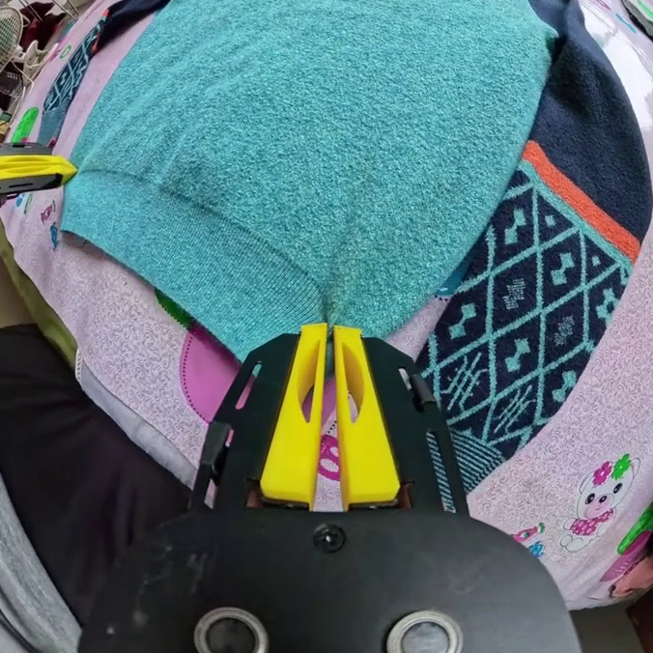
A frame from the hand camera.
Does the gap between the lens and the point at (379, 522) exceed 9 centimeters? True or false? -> false
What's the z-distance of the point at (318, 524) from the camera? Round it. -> 5 centimeters
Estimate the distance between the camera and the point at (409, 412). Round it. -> 8 centimeters
